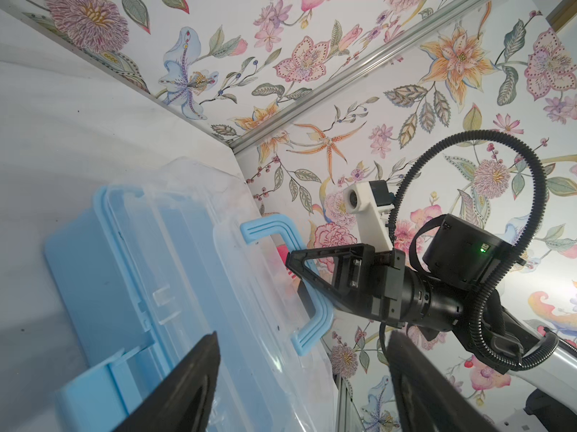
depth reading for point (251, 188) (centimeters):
81.5
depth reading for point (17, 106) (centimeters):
24.0
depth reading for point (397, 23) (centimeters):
63.6
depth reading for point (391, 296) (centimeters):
22.0
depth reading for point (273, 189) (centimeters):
79.7
